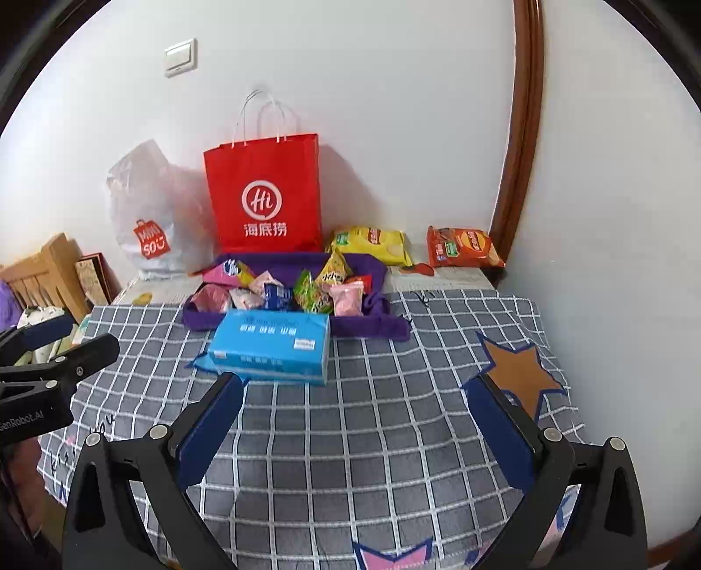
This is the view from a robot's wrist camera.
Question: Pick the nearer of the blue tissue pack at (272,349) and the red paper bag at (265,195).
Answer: the blue tissue pack

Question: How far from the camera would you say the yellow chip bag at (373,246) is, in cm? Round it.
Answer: 59 cm

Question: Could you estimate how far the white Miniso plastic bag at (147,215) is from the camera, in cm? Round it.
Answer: 42 cm

